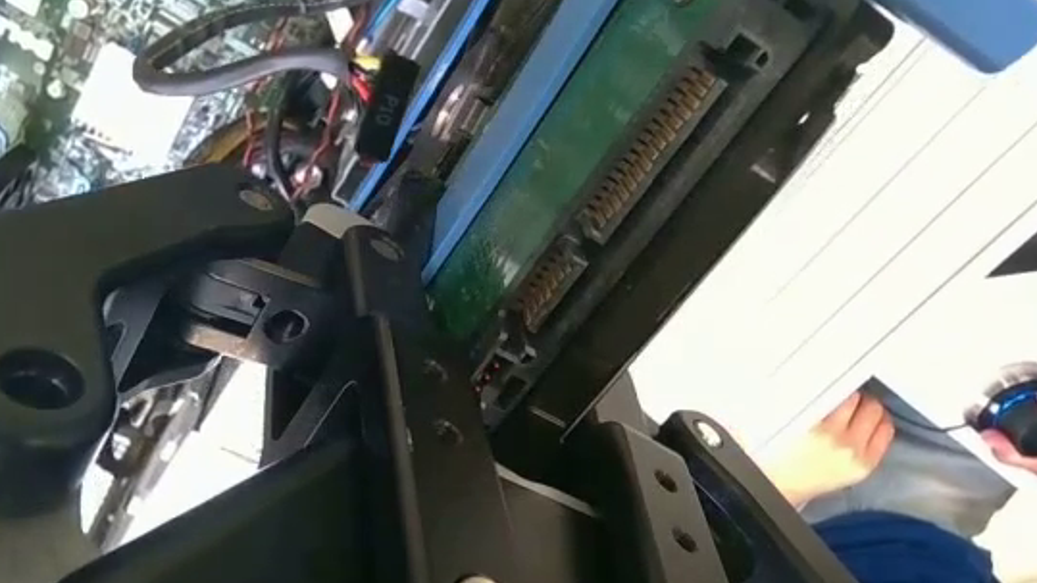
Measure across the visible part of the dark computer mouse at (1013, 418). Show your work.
Actual span ≈ 5.1 cm
Endpoints: (1013, 383), (1013, 445)
Span in pixels = 445 − 383 = 62 px
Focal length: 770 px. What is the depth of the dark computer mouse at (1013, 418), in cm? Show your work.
Depth = focal length × actual span / span in pixels = 770 × 5.1 / 62 = 63.3 cm
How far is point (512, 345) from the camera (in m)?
0.11
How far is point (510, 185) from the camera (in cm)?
12.2
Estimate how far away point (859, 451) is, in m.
0.65
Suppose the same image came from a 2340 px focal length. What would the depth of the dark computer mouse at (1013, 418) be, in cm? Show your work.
Depth = focal length × actual span / span in pixels = 2340 × 5.1 / 62 = 192.5 cm
